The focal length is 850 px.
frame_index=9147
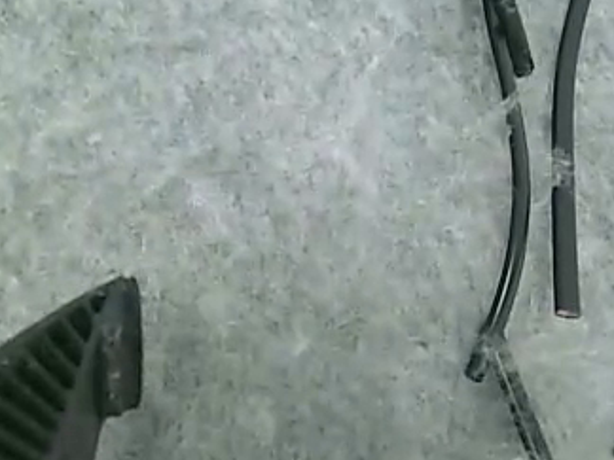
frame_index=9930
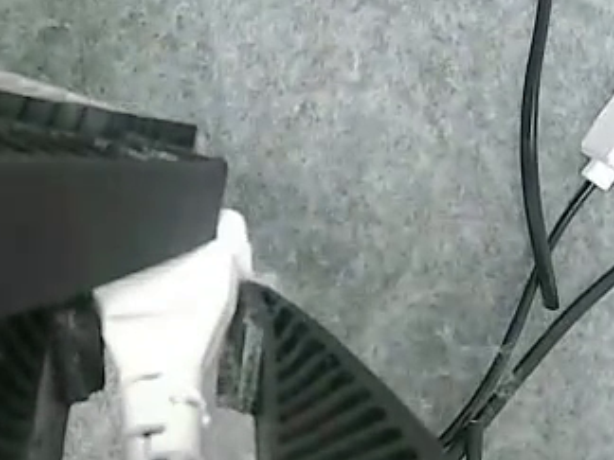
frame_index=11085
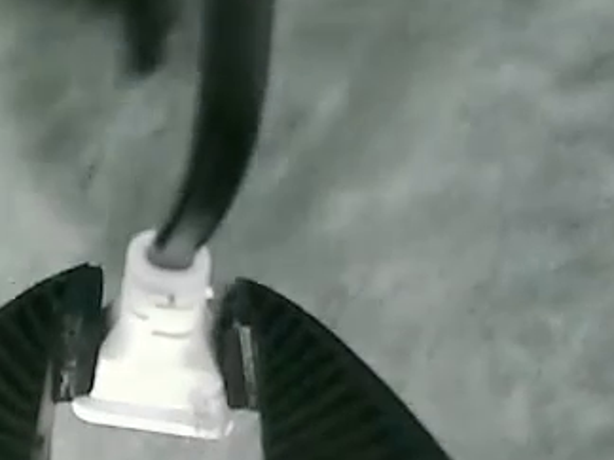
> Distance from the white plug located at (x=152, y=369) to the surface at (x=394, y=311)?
4.5 cm
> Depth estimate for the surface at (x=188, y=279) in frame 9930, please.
12.0 cm
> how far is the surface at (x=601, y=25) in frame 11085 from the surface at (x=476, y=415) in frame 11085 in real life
7.2 cm
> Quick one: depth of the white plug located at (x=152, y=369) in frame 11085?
12.0 cm
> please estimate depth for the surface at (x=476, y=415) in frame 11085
15.9 cm
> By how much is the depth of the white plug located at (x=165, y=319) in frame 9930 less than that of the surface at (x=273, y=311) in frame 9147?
5.7 cm
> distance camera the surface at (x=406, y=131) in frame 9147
20.1 cm
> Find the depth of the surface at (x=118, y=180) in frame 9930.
10.1 cm
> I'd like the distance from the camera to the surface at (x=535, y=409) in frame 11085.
15.9 cm
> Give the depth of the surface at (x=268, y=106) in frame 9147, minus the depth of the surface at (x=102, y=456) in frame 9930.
-9.1 cm
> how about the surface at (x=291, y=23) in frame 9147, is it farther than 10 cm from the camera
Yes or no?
yes
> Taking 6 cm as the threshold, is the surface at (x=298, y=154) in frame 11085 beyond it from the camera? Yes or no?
yes
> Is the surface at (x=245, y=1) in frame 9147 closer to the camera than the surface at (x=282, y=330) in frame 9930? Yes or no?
no
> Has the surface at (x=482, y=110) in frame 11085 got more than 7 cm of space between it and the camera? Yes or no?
yes
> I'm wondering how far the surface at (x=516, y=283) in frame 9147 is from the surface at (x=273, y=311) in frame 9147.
5.8 cm
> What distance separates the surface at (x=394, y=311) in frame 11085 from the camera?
14.6 cm
